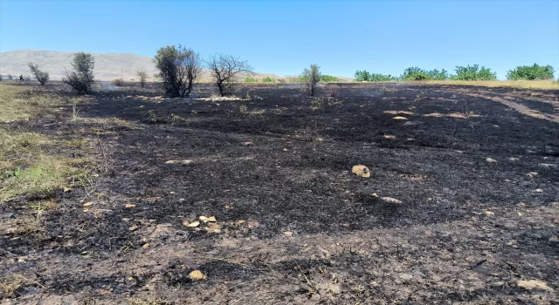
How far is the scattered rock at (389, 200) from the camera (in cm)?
371.9
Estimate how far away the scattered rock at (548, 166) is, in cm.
528.9
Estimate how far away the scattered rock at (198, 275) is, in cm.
216.0
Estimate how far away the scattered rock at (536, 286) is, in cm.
211.1
